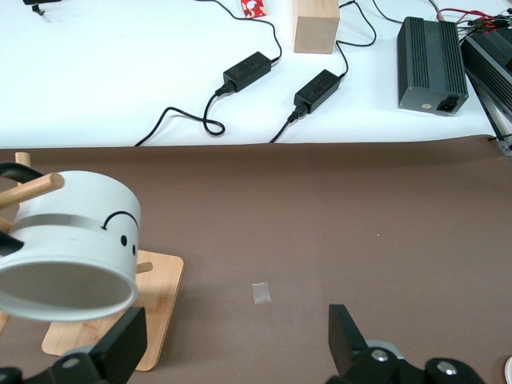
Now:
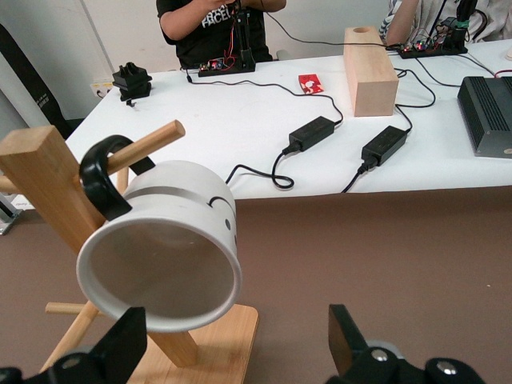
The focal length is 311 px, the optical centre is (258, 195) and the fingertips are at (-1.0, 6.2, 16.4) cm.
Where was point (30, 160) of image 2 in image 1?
out of view
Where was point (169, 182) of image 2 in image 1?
[62, 207]
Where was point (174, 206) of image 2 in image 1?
[65, 239]
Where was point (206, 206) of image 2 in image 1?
[99, 231]
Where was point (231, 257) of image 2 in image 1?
[124, 277]
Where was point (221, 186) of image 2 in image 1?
[120, 197]
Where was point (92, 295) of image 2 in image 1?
[2, 307]
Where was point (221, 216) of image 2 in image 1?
[116, 235]
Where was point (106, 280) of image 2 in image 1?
[12, 290]
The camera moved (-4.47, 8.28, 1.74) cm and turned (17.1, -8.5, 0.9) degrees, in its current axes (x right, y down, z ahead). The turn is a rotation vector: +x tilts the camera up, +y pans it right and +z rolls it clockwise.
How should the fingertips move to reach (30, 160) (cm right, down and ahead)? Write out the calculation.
Match in image 1: out of view, so can't triangulate
Depth by eye ≈ 16.2 cm
Right of the camera = (x - centre x) * depth / focal length = (30 - 258) * 16.2 / 311 = -11.9 cm
Down from the camera = (y - centre y) * depth / focal length = (160 - 195) * 16.2 / 311 = -1.8 cm
Offset = (right, down, depth) - fingertips = (-11.9, -1.8, 16.2) - (-1.0, 6.2, 16.4) = (-10.9, -8.0, -0.2) cm
Is that point where the fingertips would close? no
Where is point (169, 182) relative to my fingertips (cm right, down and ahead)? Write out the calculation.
Match in image 1: (62, 207)
Lens distortion: small
With the camera's turn undone = (62, 207) rotated by (-17.1, 8.5, -0.9) degrees = (114, 302)
Disparity in y = 302 - 182 = 120 px
Pixels from centre = 302 - 195 = 107 px
Depth = (focal length * move down - pixels from centre * move ahead) / disparity = (311 * 8.28 - 107 * 1.74) / 120 = (2575.08 - 186.18) / 120 = 2388.9 / 120 = 19.9 cm
Right of the camera = (x - centre x) * depth / focal length = (169 - 258) * 19.9 / 311 = -5.7 cm
Down from the camera = (y - centre y) * depth / focal length = (182 - 195) * 19.9 / 311 = -0.8 cm
Offset = (right, down, depth) - fingertips = (-5.7, -0.8, 19.9) - (-1.0, 6.2, 16.4) = (-4.7, -7.0, 3.5) cm
Is that point where the fingertips would close? no
